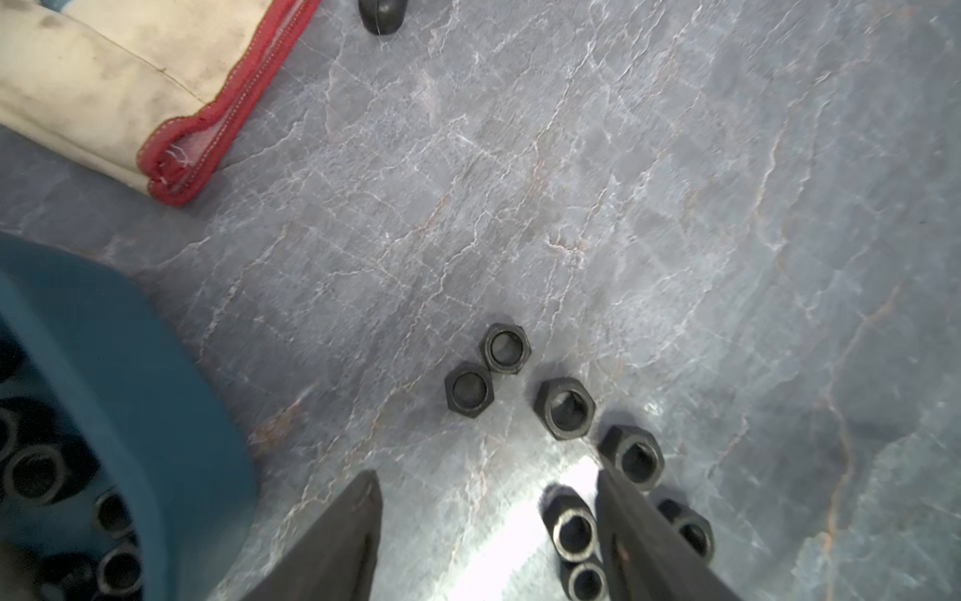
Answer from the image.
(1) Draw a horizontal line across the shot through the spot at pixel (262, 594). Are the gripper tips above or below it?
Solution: above
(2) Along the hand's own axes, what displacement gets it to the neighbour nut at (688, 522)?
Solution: 3.6 inches to the right, 2.5 inches down, 1.1 inches forward
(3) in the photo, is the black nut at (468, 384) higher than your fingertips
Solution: yes
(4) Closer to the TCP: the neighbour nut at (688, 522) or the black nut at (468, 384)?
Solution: black nut
